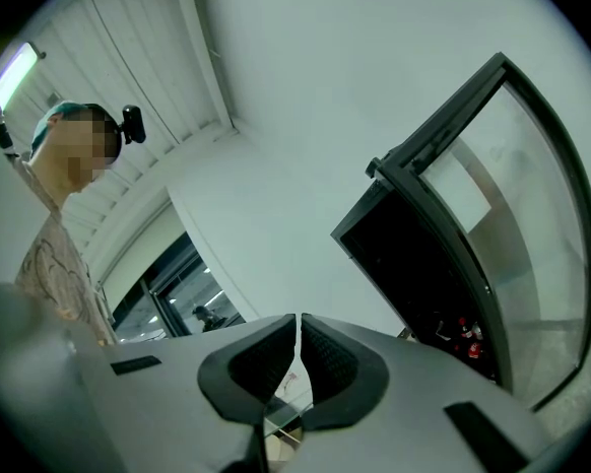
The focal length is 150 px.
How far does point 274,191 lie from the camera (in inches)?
50.49

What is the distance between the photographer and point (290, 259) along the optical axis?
1.13m

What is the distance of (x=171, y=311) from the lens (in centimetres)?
131.6

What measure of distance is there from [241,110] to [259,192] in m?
0.96

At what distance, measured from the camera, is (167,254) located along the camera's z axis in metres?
1.33

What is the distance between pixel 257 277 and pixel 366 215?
94.3 centimetres

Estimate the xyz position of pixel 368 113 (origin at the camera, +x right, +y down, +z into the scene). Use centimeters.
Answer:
(33.3, -57.1, 55.0)

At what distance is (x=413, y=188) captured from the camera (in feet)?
0.48

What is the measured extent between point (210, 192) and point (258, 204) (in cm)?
49.1

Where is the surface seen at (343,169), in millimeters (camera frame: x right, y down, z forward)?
(304, -427, 895)

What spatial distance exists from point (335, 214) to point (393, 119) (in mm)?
797

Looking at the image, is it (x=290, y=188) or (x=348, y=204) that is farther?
(x=290, y=188)

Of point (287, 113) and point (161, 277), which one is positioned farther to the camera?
point (161, 277)

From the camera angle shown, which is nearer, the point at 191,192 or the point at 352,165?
the point at 352,165

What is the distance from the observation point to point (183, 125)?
3.947 feet

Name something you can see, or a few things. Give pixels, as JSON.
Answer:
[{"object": "door", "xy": [504, 207]}]

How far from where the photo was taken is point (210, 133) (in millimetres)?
1390

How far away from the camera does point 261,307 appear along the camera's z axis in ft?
3.40
